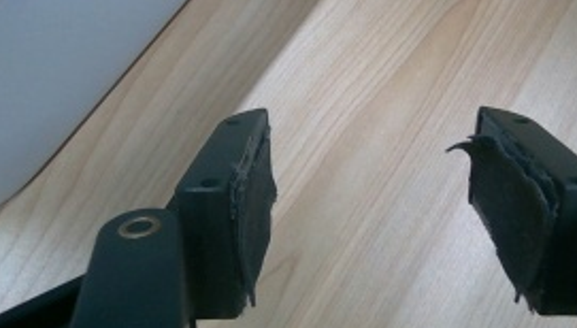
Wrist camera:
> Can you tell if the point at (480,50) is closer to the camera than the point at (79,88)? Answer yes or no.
No.
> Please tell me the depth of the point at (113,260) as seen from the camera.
About 68 millimetres.
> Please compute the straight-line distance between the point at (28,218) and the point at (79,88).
About 51 millimetres.
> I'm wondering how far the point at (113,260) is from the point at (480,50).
About 176 millimetres.
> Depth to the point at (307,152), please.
About 181 millimetres.
